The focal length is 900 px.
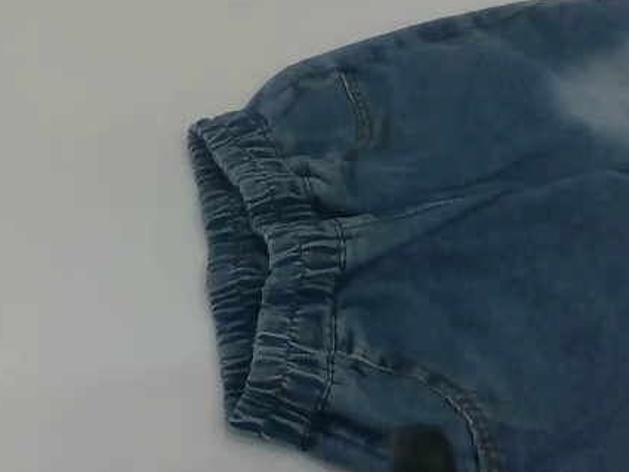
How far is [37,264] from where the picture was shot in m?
0.526

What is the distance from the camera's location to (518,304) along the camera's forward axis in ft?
1.657

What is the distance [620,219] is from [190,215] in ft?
0.851

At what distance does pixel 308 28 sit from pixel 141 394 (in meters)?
0.317

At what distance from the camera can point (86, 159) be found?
1.900 feet

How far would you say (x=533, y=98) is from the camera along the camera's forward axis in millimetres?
612

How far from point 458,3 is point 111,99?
270 mm

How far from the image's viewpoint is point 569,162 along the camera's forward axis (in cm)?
57.6

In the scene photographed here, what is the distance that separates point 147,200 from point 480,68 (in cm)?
24.5

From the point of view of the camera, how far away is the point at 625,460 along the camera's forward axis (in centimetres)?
45.3

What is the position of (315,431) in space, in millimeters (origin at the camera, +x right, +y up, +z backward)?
(1, -98, -451)

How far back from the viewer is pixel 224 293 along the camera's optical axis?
19.95 inches

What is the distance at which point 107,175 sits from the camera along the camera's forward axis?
572 millimetres

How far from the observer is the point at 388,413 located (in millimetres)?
458

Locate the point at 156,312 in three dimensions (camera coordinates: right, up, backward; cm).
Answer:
(-8.9, -4.3, -50.8)

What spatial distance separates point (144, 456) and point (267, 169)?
19.1cm

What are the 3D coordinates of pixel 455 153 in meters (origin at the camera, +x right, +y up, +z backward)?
(0.089, 0.052, -0.576)

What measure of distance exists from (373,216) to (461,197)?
5.7 centimetres
